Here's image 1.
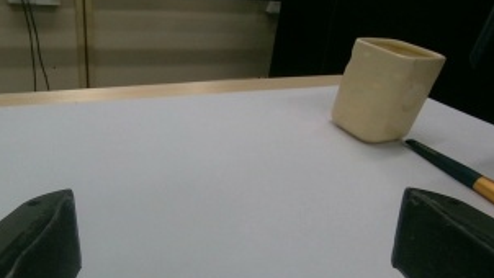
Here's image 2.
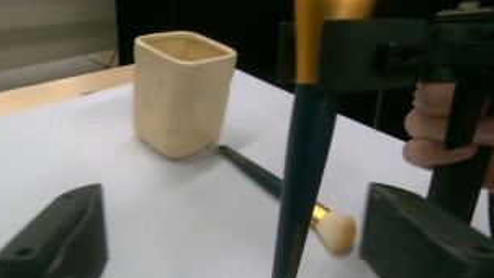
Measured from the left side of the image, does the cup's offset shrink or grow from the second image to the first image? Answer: Grow
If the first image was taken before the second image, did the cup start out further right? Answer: Yes
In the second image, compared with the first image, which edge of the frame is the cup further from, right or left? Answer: Right
